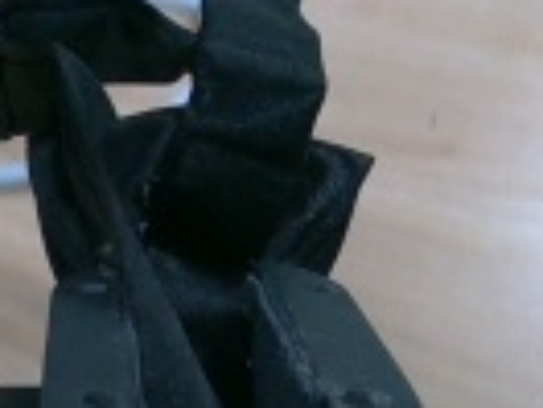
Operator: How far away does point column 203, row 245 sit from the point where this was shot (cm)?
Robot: ~12.6 cm
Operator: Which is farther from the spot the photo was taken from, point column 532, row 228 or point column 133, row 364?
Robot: point column 532, row 228
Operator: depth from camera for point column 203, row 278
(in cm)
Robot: ~12.0 cm
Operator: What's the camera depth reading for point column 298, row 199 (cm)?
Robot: ~12.9 cm
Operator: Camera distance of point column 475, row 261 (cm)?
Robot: ~22.2 cm
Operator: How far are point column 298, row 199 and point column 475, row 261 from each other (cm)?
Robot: ~10.3 cm
